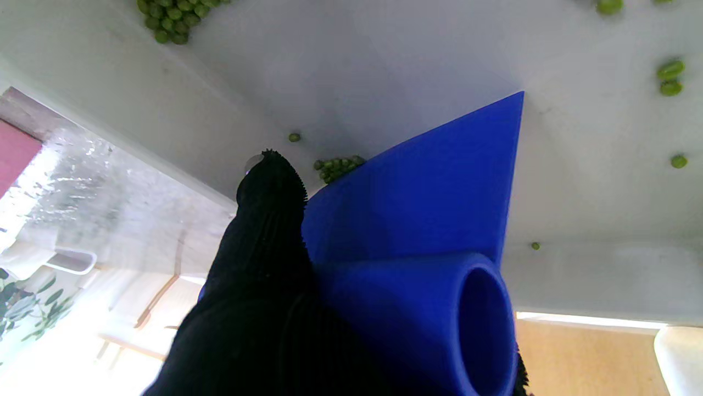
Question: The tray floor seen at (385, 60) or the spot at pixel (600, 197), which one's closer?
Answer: tray floor seen at (385, 60)

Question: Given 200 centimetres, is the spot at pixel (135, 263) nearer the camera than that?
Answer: yes

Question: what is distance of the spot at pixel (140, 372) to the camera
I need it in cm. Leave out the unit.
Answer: 60.2

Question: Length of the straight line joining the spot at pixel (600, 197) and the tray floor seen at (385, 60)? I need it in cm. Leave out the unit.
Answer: 13.3

